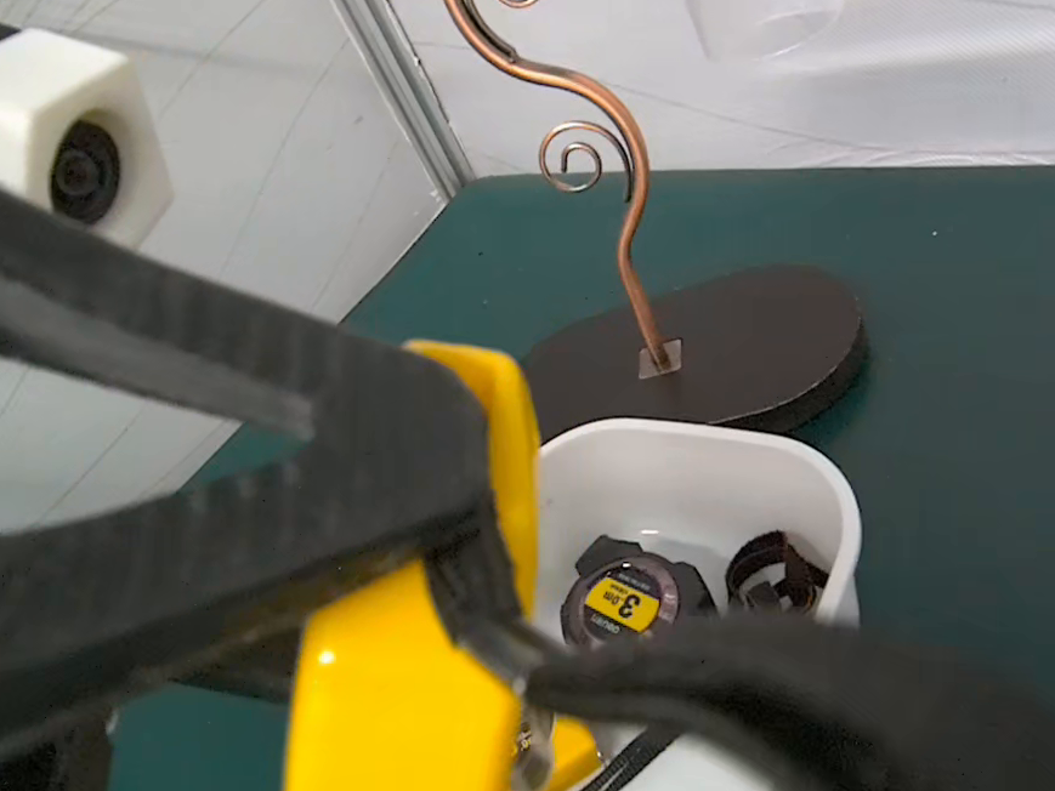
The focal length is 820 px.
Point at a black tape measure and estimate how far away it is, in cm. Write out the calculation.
Position in the image: (633, 595)
Endpoints: (568, 595), (698, 573)
Apparent size = √((698 − 568)² + (595 − 573)²) = 132 px
Actual size ≈ 6.0 cm
Depth = focal length × actual size / apparent size = 820 × 6.0 / 132 = 37.3 cm
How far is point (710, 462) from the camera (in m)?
0.40
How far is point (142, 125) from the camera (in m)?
0.13
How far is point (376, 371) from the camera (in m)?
0.07
